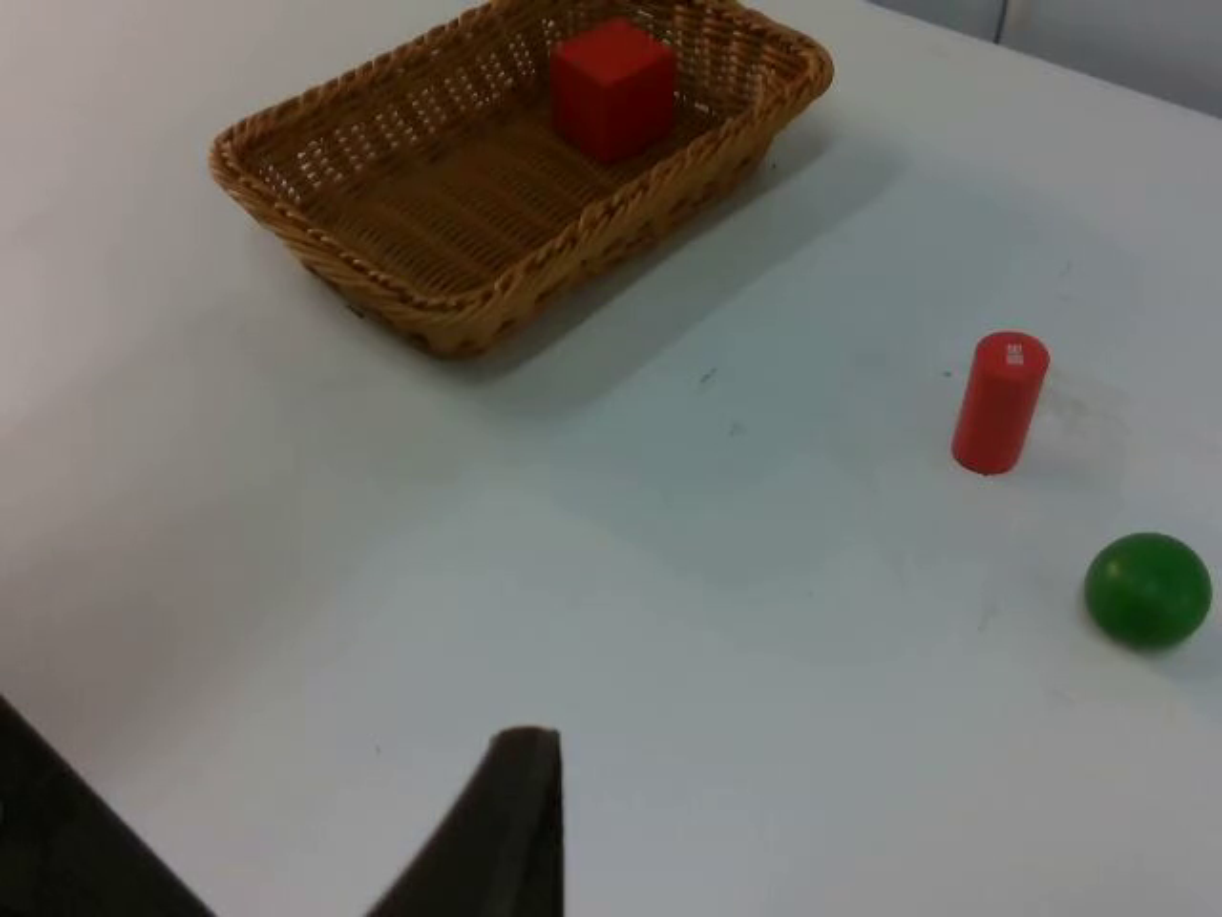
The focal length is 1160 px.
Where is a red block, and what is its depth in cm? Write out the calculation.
Position in the image: (613, 75)
Endpoints: (552, 91), (673, 91)
Apparent size = 673 - 552 = 121 px
Actual size ≈ 6.6 cm
Depth = focal length * actual size / apparent size = 1160 * 6.6 / 121 = 63.3 cm
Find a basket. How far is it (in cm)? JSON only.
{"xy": [422, 182], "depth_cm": 64.3}
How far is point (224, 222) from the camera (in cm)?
65.0
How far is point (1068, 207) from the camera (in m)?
0.636
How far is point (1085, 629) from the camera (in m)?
0.458
